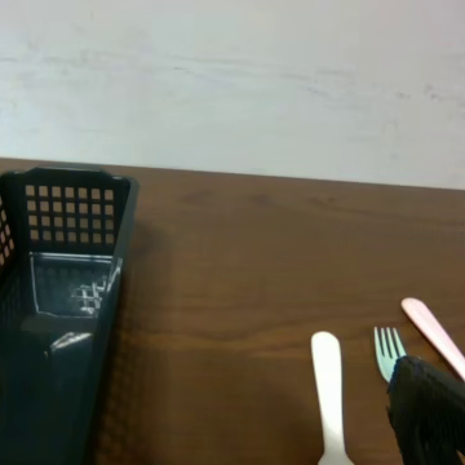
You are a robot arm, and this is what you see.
Q: When the fork handle located at x=416, y=309 is dragged toward the photo's centre, which side of it trails, right or left?
A: right
Q: Is the fork handle located at x=416, y=309 in the direction the gripper goes when it moves right in the camera image?
A: yes
